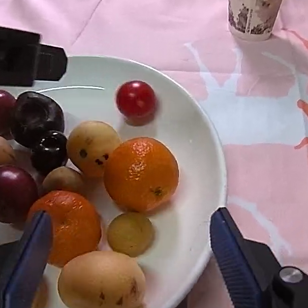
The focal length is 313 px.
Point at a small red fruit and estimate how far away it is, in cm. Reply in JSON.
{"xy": [136, 101], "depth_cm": 23.4}
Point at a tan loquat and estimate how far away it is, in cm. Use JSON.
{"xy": [101, 284], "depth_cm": 13.8}
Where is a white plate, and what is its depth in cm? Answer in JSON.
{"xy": [203, 128], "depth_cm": 21.0}
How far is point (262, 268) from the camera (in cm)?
8.2
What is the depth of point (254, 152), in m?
0.223
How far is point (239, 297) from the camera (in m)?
0.084
